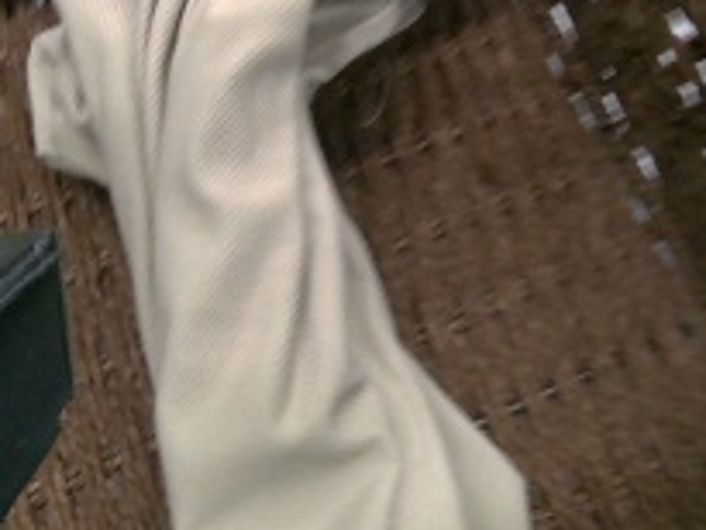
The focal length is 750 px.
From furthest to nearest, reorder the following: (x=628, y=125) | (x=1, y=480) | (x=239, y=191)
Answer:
(x=628, y=125) → (x=239, y=191) → (x=1, y=480)

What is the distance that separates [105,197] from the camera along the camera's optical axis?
216 millimetres

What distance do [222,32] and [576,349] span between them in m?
0.12

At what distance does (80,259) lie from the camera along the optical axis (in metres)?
0.21

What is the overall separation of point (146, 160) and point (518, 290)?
0.10 meters

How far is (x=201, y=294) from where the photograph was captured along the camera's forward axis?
14.9cm

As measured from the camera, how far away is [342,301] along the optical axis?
155 millimetres

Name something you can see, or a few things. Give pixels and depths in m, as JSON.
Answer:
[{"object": "finely ribbed beige cloth", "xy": [270, 246], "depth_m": 0.152}, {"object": "rough woven wicker basket", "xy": [576, 225], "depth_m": 0.207}]

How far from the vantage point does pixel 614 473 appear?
189 mm

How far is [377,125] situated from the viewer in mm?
219

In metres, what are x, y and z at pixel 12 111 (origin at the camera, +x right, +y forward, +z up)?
(-0.105, 0.224, 0.047)

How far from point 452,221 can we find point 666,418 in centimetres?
7.4

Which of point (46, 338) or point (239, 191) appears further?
point (239, 191)

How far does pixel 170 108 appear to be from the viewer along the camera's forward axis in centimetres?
15.4

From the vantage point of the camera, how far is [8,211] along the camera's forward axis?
0.705 ft

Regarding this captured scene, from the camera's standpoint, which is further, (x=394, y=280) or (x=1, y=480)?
(x=394, y=280)

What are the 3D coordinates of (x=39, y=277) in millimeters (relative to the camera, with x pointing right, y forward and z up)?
(-34, 82, -1)

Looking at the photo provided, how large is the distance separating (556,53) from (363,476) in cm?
14.0
